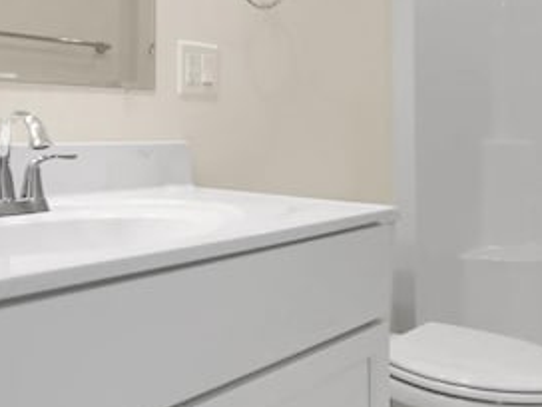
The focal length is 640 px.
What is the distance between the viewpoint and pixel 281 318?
84cm

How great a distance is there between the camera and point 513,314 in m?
2.29

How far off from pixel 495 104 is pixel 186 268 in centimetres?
215

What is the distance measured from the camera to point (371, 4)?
1923 millimetres

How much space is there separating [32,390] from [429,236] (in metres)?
1.63

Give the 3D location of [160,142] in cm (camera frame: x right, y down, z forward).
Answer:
(-22, -13, 133)

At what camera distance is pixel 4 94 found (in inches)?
44.6

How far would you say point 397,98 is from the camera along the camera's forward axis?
78.6 inches

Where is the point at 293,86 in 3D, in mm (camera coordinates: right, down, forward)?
(65, -307, 1643)

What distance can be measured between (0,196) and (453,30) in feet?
5.62

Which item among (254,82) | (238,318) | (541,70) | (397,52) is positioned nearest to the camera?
(238,318)

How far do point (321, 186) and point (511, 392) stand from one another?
716 mm

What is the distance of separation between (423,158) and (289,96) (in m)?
0.61

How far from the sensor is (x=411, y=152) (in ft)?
6.48

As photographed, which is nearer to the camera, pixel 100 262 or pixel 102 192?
pixel 100 262

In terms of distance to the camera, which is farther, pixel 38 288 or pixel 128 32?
pixel 128 32

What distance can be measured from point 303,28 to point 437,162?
0.74m

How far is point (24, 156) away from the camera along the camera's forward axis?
3.64 ft

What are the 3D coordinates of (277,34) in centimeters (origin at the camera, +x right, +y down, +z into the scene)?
(2, -43, 158)

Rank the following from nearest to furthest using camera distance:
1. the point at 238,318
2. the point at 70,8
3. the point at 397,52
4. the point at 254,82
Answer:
the point at 238,318 < the point at 70,8 < the point at 254,82 < the point at 397,52

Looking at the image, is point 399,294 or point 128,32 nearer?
point 128,32

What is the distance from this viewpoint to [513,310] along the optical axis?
7.51ft

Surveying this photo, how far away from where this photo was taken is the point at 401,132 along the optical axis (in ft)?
6.54
